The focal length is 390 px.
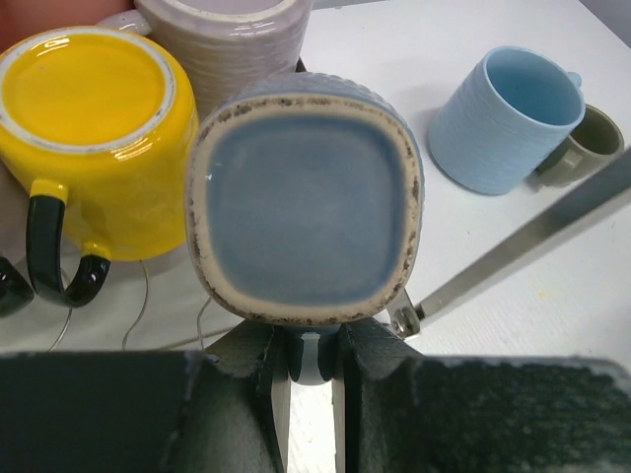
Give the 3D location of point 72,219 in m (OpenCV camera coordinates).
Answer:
(-0.108, -0.009, 0.169)

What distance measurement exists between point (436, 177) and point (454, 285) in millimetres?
202

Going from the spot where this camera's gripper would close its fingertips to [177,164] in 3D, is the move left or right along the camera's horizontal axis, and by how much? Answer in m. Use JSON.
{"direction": "left", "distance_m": 0.061}

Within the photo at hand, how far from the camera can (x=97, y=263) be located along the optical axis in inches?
7.63

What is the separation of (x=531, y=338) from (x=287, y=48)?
0.898ft

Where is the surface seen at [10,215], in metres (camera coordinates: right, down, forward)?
(-0.141, -0.012, 0.177)

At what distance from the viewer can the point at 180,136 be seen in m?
0.17

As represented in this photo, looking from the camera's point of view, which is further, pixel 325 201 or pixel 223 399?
pixel 325 201

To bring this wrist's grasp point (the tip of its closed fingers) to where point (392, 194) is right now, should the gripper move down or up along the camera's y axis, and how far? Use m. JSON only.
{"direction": "up", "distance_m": 0.026}

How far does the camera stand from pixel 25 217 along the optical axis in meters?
0.19

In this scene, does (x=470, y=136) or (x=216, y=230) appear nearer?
(x=216, y=230)

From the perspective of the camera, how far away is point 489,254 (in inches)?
5.92

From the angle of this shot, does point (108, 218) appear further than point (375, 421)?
Yes

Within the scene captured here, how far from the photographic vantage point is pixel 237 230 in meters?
0.07

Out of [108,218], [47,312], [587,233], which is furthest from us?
[587,233]

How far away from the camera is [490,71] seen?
1.068 ft

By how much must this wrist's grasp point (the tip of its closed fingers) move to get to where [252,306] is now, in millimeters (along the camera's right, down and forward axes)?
(-12, -5, -74)

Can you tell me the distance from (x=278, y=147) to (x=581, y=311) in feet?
1.14

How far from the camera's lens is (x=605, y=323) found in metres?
0.32

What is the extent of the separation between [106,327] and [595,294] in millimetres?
384

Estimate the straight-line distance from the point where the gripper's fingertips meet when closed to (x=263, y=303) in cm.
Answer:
7.5

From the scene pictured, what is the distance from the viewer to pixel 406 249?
0.244ft

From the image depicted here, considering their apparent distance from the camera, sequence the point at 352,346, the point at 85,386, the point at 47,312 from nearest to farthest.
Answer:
the point at 85,386, the point at 352,346, the point at 47,312

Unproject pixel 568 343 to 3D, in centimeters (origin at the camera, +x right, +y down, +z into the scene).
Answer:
(20.0, 8.2, 30.3)

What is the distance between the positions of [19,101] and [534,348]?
0.35 m

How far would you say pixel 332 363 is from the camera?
0.10m

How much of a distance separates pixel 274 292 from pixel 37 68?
0.16 meters
